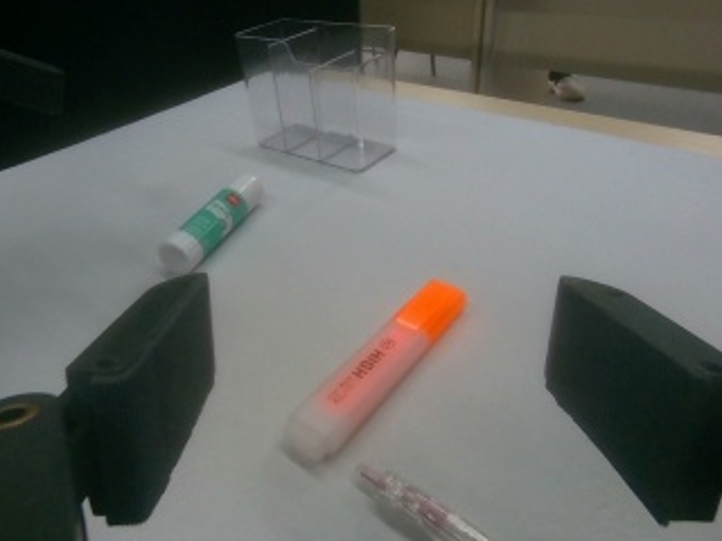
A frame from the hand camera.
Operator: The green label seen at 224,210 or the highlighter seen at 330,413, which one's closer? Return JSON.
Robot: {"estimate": "highlighter"}
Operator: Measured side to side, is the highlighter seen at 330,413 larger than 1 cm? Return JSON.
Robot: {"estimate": true}
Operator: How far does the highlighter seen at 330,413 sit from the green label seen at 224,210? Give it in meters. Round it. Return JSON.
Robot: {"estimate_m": 0.18}
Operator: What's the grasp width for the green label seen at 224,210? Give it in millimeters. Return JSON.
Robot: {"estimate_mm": 24}
